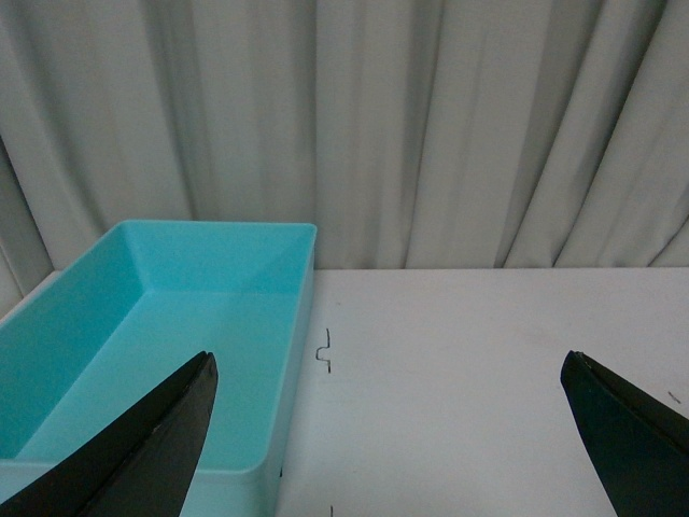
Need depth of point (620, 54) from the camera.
Close to 45.4 cm.
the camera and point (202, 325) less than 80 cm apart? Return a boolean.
true
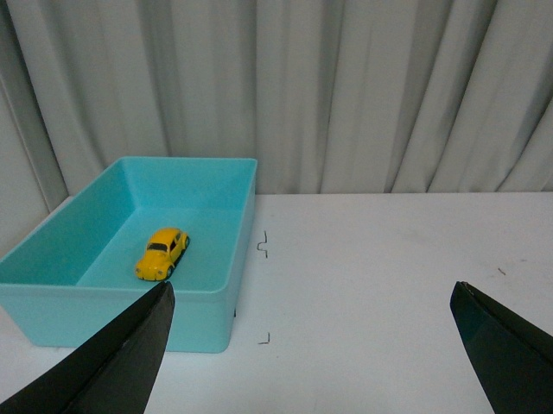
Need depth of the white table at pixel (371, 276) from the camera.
Close to 48.2 cm.
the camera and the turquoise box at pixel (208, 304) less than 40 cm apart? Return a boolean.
true
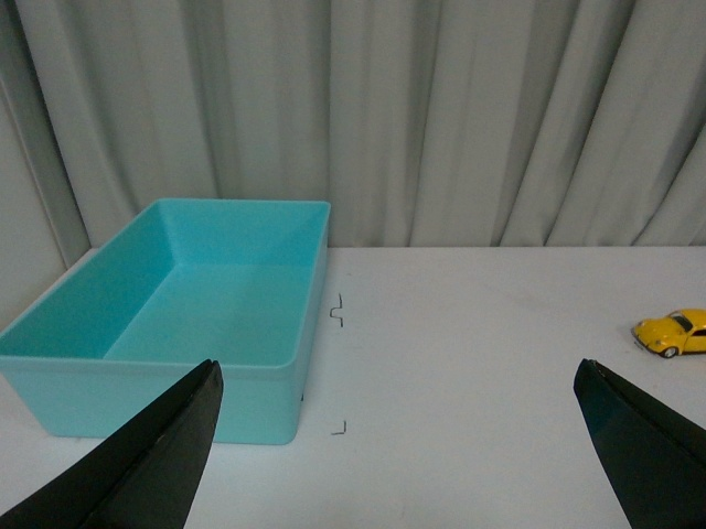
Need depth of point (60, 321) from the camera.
Close to 40.3 cm.
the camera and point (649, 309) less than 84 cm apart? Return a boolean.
true
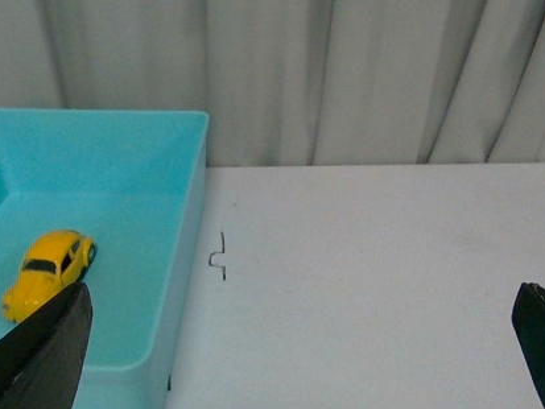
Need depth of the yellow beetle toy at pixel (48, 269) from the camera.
Close to 40.8 cm.
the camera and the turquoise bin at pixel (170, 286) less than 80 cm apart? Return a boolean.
true
